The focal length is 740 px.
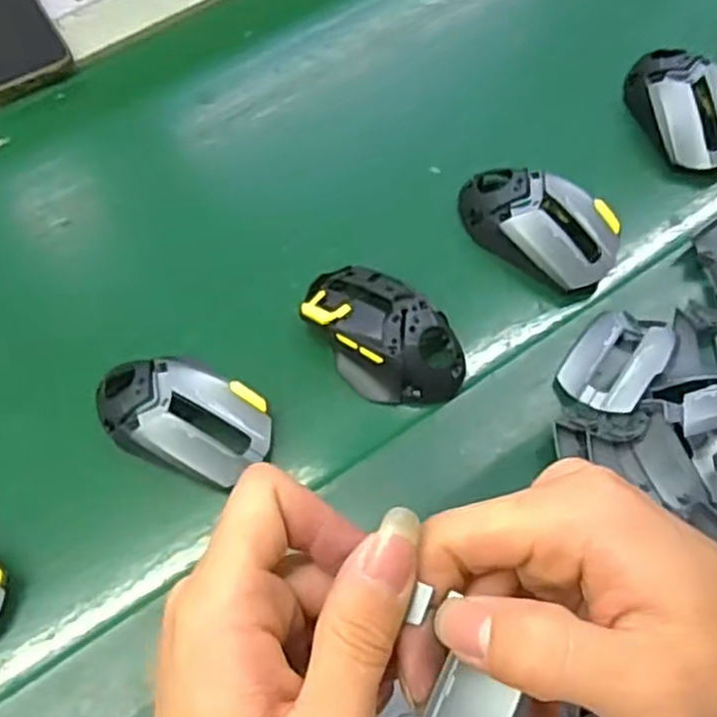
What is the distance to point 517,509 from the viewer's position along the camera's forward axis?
19.3 centimetres

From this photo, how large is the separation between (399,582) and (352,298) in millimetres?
319

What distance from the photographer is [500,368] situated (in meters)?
0.493

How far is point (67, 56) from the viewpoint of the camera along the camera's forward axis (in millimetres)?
613

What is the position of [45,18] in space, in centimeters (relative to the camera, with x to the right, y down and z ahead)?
(-25.0, -26.8, 63.0)

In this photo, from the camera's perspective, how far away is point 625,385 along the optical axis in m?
0.460

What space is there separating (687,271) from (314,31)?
1.159 feet

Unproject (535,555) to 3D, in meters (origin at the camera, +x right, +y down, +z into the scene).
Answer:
(0.047, 0.052, 0.189)

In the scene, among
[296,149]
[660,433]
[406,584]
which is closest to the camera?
[406,584]

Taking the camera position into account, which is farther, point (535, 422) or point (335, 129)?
point (335, 129)

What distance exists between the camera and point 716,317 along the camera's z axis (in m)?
0.494

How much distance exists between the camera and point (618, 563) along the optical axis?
0.180m

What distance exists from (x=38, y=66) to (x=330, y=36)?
0.757 feet

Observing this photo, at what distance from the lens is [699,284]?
52.7 cm

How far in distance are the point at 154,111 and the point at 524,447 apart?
14.75 inches

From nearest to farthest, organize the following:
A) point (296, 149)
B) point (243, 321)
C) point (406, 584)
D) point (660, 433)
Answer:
point (406, 584)
point (660, 433)
point (243, 321)
point (296, 149)

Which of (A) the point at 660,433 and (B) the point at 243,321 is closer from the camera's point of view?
(A) the point at 660,433

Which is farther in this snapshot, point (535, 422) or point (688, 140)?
point (688, 140)

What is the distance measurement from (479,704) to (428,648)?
0.020 metres

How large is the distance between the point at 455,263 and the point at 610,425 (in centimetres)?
16.9

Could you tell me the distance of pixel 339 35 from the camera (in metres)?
0.638

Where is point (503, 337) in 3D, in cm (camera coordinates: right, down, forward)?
(10.1, -1.4, 51.6)

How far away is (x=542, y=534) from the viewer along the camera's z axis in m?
0.188
